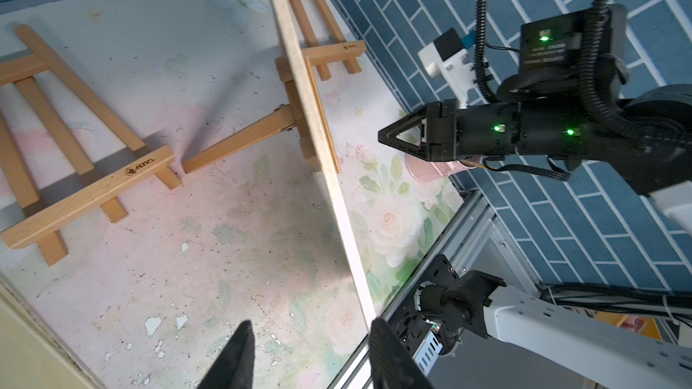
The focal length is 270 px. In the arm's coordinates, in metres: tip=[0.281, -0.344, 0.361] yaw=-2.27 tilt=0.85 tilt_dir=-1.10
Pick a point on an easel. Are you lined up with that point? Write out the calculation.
Easel: pixel (37, 228)
Spot straight below the gripper: (217, 275)
Error right in the image ≈ -0.207 m
Error up in the image ≈ 0.055 m
Image right, in the arm's axes = (cos(yaw), sin(yaw)) = (cos(-2.27), sin(-2.27)) = (-0.644, -0.765)
Image up, in the arm's axes = (-sin(yaw), cos(yaw)) = (0.765, -0.644)
Move = error right × image right + error up × image up = -0.207 × (-0.644, -0.765) + 0.055 × (0.765, -0.644) = (0.175, 0.123) m
Goal = tip + move = (0.281, -0.344) + (0.175, 0.123) = (0.456, -0.221) m
Length of the move = √(0.175² + 0.123²) = 0.214 m
Lined up (within 0.02 m)? 0.214 ≥ 0.02, so no
